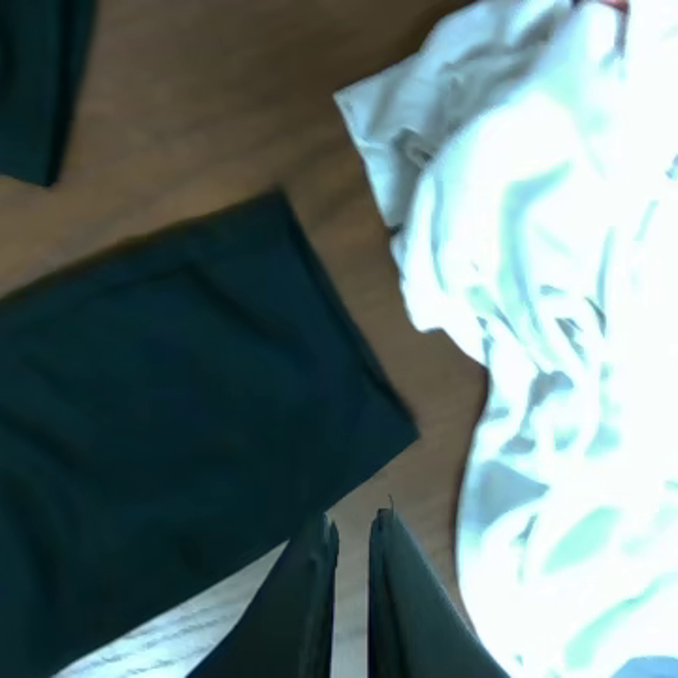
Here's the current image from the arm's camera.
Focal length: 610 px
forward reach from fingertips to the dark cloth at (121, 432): 142 mm
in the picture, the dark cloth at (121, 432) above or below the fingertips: above
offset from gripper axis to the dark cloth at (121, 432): left 97 mm / down 71 mm
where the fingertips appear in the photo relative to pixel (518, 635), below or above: above
